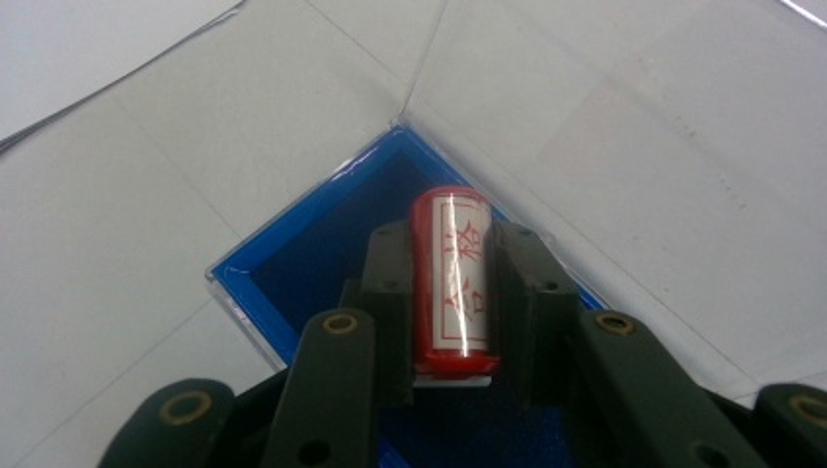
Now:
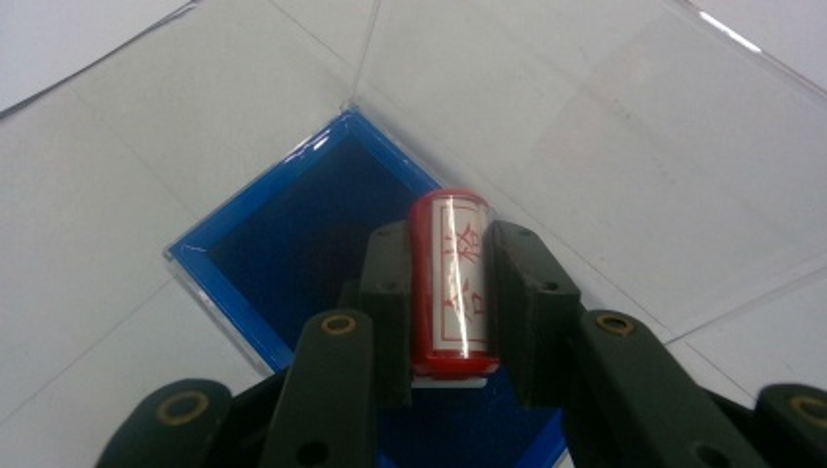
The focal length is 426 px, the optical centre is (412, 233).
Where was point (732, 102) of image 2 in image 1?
[808, 121]
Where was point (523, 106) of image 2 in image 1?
[580, 122]
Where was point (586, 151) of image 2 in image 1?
[647, 171]
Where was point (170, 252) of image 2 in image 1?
[212, 273]
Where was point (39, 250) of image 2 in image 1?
[77, 265]
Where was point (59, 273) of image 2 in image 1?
[96, 290]
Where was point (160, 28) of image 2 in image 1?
[202, 34]
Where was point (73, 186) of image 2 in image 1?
[111, 198]
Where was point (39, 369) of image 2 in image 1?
[75, 391]
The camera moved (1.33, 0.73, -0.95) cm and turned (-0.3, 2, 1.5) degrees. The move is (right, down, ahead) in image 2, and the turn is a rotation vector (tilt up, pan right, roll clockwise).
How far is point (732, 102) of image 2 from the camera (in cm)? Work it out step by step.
Same point in image 1: (808, 121)
Lens distortion: small
Corrected for the turn = (808, 121) rotated by (0.3, -2, -1.5) degrees = (779, 112)
Shift in x = 779 - 732 = 47 px
Pixels from centre = 779 - 412 = 367 px
Depth = (focal length · move right - pixels from centre · move ahead) / shift = (426 · 1.33 - 367 · (-0.95)) / 47 = (566.58 - (-348.65)) / 47 = 915.23 / 47 = 19.5 cm
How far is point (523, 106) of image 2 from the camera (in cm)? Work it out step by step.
Same point in image 1: (580, 122)
Lens distortion: small
Corrected for the turn = (580, 122) rotated by (0.3, -2, -1.5) degrees = (560, 117)
Shift in x = 560 - 523 = 37 px
Pixels from centre = 560 - 412 = 148 px
Depth = (focal length · move right - pixels from centre · move ahead) / shift = (426 · 1.33 - 148 · (-0.95)) / 37 = (566.58 - (-140.6)) / 37 = 707.18 / 37 = 19.1 cm
